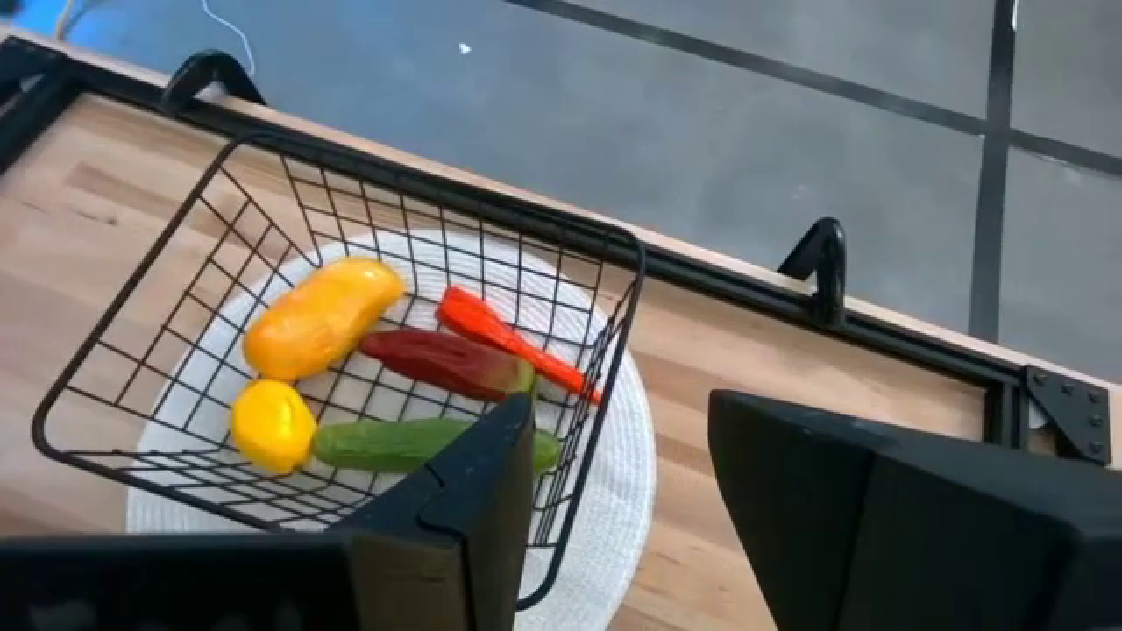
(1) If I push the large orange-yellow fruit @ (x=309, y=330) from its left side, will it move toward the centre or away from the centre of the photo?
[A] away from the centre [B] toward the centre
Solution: [B]
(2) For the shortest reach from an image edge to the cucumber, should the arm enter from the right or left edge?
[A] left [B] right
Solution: [A]
